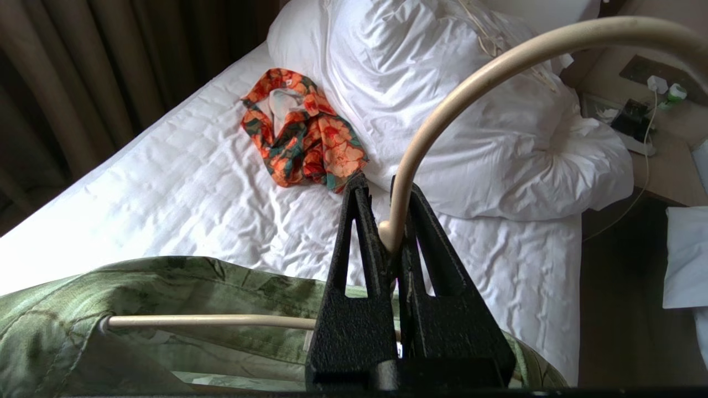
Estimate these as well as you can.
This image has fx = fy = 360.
Prompt: Is it the point at (602, 323) or the point at (224, 254) that's farther from the camera?
(A) the point at (224, 254)
(B) the point at (602, 323)
Response: (B)

Prompt: How far is the point at (466, 192) from where the picture was taken?
(A) 872 millimeters
(B) 1493 millimeters
Response: (A)

Prompt: In three-dimensional space, how far apart are the point at (602, 323) and the point at (259, 88)?
(A) 2792 millimeters
(B) 4590 millimeters
(C) 1033 millimeters
(D) 1698 millimeters
Response: (D)

Prompt: How far into the scene is the point at (360, 145), counting from the camera?
(A) 898 millimeters
(B) 189 millimeters
(C) 412 millimeters
Response: (A)

Prompt: What's the z-distance of the point at (259, 88) from the camera?
(A) 2031 millimeters
(B) 535 millimeters
(C) 1042 millimeters
(D) 3957 millimeters
Response: (C)

